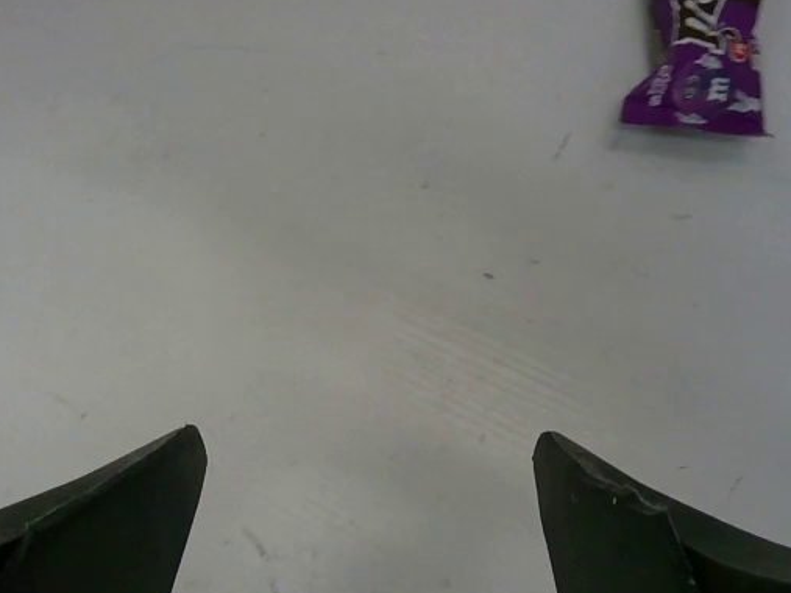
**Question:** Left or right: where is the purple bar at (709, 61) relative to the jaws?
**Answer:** right

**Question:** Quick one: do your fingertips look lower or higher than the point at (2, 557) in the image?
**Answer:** higher

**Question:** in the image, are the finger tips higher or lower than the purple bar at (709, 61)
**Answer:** lower

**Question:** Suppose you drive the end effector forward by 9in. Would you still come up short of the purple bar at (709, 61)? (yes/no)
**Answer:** no

